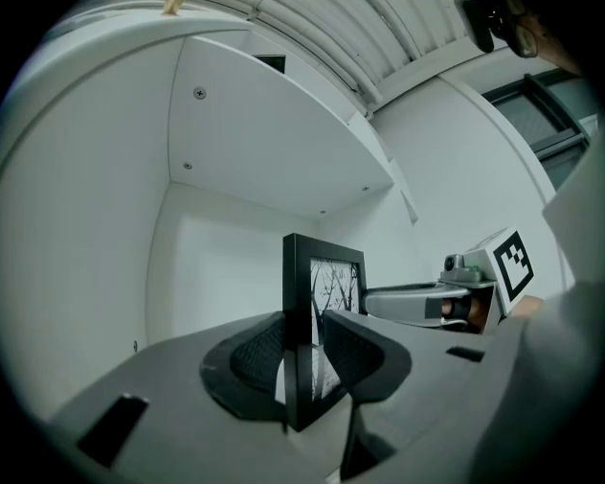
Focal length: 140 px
Prompt: How far off is the spot at (282, 108) from the spot at (188, 129) (centimeters)?
Response: 12.9 cm

Prompt: How far off is the spot at (415, 269) from the spot at (272, 273) (centimeters)?
Response: 29.4 cm

Prompt: How far off is the spot at (222, 241) from the spot at (180, 205) (centimeters)?
Response: 10.8 cm

Prompt: Distance from camera to the spot at (188, 129) minus distance to the spot at (301, 364): what is it (centimeters)?
Response: 4.8 cm

Prompt: closer to camera: the spot at (282, 108) or the spot at (222, 241)?
Response: the spot at (282, 108)

Prompt: What distance separates the spot at (272, 273) from the camera (centimeters)?
Response: 31.6 cm

Prompt: Tell me how far into the scene the spot at (415, 269) sits, measured from the camera. [centimeters]
Response: 22.7 cm

Prompt: So how far away from us is the spot at (180, 205) in this picture (centimeters)?
Response: 22.3 cm

